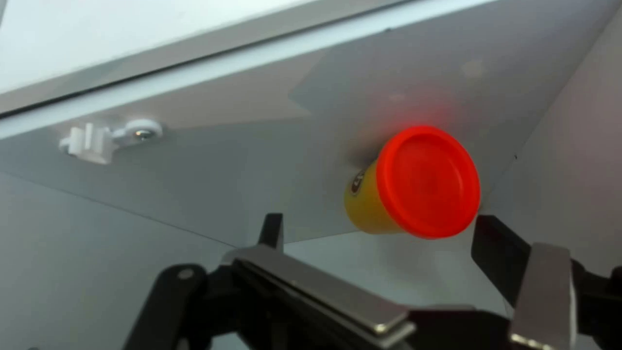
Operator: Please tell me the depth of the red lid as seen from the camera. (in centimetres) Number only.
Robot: 16.6
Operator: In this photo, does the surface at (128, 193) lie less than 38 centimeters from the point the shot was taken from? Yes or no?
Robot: yes
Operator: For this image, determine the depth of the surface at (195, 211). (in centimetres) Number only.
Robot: 24.6
